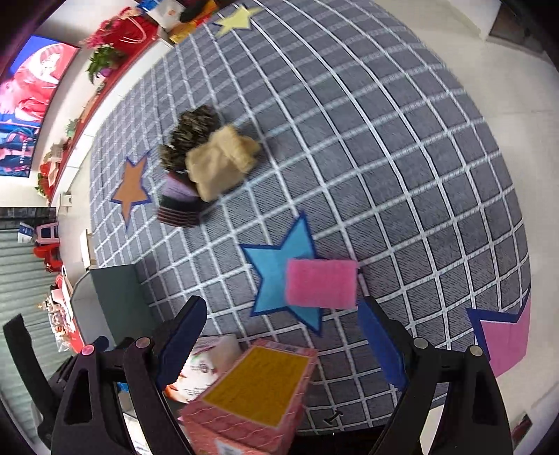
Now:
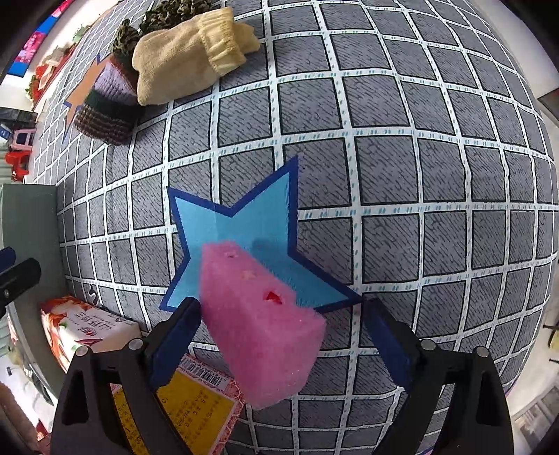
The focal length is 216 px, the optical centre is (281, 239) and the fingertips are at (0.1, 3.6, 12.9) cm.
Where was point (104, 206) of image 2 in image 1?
[192, 266]
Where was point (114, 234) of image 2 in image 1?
[206, 282]
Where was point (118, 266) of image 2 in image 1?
[214, 301]
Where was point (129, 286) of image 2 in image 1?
[224, 310]
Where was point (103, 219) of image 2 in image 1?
[194, 275]
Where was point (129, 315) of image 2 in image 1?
[226, 331]
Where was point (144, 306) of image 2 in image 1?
[239, 319]
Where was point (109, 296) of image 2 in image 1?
[208, 325]
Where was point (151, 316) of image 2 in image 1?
[245, 324]
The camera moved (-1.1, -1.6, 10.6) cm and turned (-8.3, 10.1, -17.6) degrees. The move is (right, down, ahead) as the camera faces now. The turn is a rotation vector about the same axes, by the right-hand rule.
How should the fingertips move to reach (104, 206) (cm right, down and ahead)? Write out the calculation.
Match in image 1: (192, 266)
Lens distortion: too large to triangulate
Depth ≈ 13.7 cm
Right of the camera ≈ -15.2 cm
Down from the camera ≈ -2.8 cm
From the fingertips = (right, down, depth) − fingertips = (-15.2, -2.8, 13.7) − (0.1, 3.6, 12.9) = (-15.3, -6.4, 0.8) cm
Between the fingers? no
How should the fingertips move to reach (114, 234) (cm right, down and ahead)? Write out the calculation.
Match in image 1: (206, 282)
Lens distortion: too large to triangulate
Depth ≈ 13.7 cm
Right of the camera ≈ -13.6 cm
Down from the camera ≈ -0.4 cm
From the fingertips = (right, down, depth) − fingertips = (-13.6, -0.4, 13.7) − (0.1, 3.6, 12.9) = (-13.7, -4.0, 0.8) cm
Between the fingers? no
